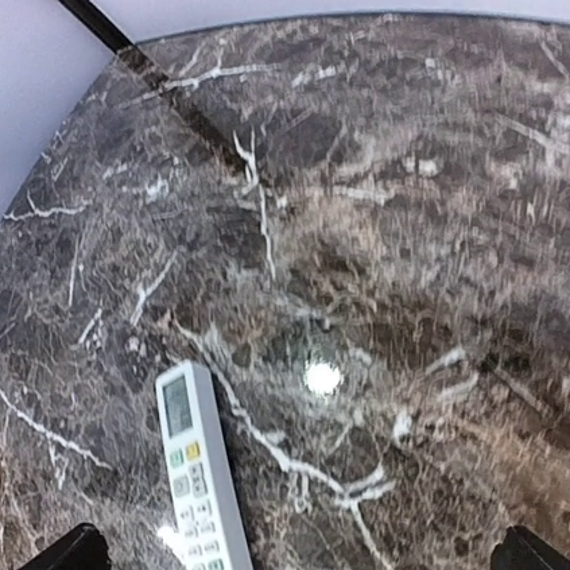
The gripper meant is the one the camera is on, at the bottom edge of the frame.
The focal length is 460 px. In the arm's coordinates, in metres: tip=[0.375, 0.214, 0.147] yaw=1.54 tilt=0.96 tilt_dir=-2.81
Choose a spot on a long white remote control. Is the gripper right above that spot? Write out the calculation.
Long white remote control: at (216, 558)
Spot straight below the gripper: (429, 533)
Offset right in the picture ≈ -0.112 m
Offset up in the picture ≈ -0.014 m
Picture right, in the arm's axes = (cos(yaw), sin(yaw)) = (cos(1.54), sin(1.54)) = (0.031, 1.000)
Picture up, in the arm's axes = (-sin(yaw), cos(yaw)) = (-1.000, 0.031)
Move = offset right · picture right + offset up · picture up = -0.112 · (0.031, 1.000) + (-0.014) · (-1.000, 0.031) = (0.011, -0.112) m
Target = tip + move = (0.375, 0.214) + (0.011, -0.112) = (0.386, 0.102) m
Length of the move = √(0.011² + (-0.112)²) = 0.113 m
Lined up (within 0.02 m)? 0.113 ≥ 0.02, so no
